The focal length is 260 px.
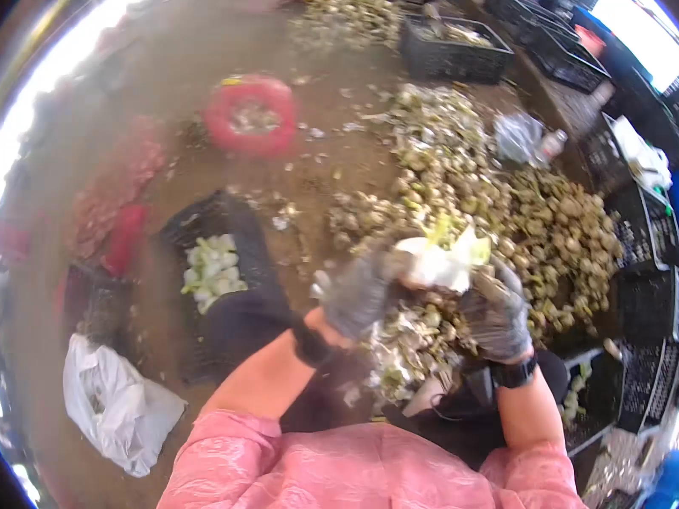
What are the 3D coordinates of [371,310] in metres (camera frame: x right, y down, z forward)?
(0.033, 0.057, 0.262)

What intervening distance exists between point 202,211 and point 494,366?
2.320ft

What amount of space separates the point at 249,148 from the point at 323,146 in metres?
0.27

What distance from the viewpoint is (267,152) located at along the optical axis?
0.83 meters

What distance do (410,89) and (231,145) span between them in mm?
681

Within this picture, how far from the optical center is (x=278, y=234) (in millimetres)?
761

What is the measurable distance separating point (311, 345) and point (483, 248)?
215 millimetres

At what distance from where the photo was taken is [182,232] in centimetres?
63.2

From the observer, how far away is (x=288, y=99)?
2.705 ft

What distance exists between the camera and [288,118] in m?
0.83

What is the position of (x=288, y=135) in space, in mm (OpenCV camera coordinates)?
(-180, -416, 834)

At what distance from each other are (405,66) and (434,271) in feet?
3.39

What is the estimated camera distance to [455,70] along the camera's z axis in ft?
2.65

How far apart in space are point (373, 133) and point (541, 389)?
2.779 feet

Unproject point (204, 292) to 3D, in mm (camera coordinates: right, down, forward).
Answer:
(-364, 98, 633)

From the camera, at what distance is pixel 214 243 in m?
0.70

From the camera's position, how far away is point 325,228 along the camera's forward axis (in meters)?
0.75

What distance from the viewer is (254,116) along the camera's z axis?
0.82 meters
